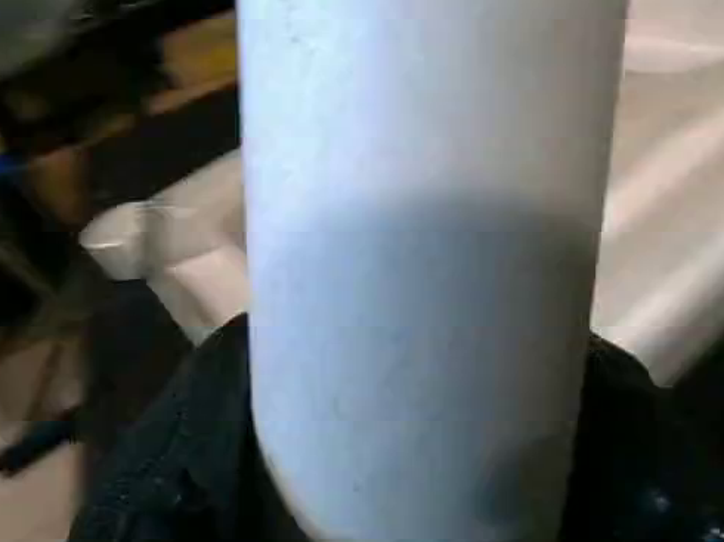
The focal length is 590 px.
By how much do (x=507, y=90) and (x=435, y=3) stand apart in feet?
0.033

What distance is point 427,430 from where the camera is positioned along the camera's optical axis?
63 millimetres

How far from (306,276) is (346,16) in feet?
0.083

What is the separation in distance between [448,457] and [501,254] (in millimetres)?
23

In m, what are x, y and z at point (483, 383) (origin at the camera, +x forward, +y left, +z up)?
(0.062, -0.013, -0.012)

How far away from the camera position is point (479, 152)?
0.179 feet

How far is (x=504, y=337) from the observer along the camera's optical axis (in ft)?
0.198

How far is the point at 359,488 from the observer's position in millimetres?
66

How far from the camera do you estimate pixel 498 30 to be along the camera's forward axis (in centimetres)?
5.2

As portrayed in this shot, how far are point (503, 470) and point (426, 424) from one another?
0.46 inches

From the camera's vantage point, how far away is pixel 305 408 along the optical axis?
6.6 cm

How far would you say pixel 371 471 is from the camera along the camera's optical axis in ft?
0.214

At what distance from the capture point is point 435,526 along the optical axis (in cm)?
6.7

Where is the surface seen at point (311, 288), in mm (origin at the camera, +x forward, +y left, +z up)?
(61, 5, -2)
